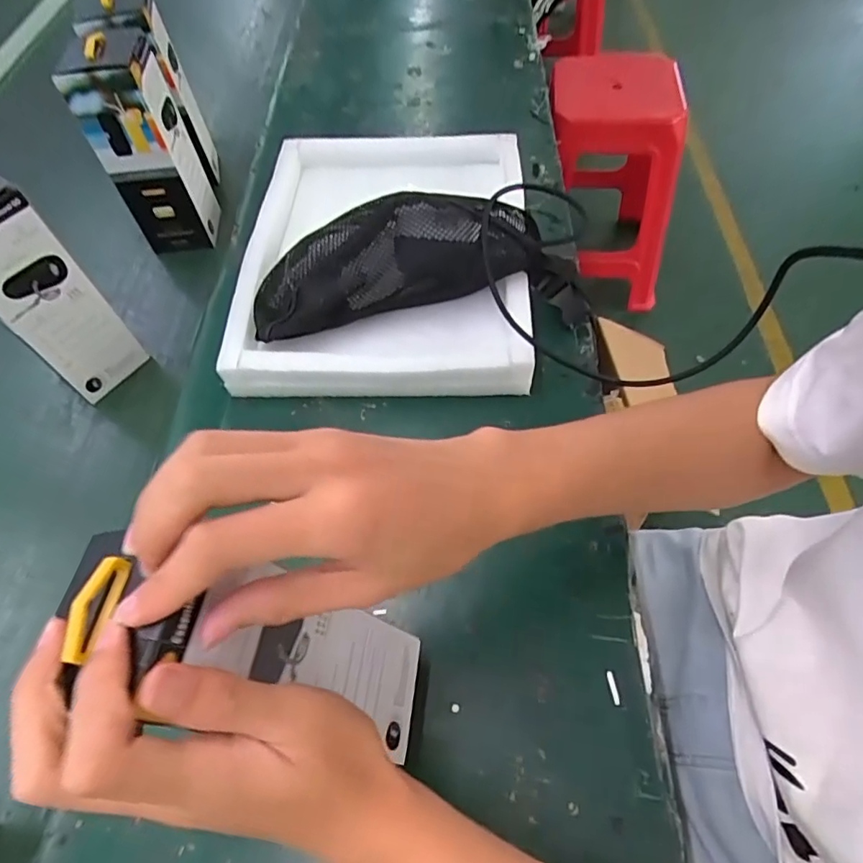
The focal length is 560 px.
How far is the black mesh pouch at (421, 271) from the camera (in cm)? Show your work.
Edge pixels: (257, 291), (578, 271)
Real span ≈ 29.8 cm
Span in the image = sqrt((578 - 257)^2 + (291 - 271)^2) = 322 px
Distance from the camera = focal length * real span / span in the image = 560 * 29.8 / 322 = 51.8 cm
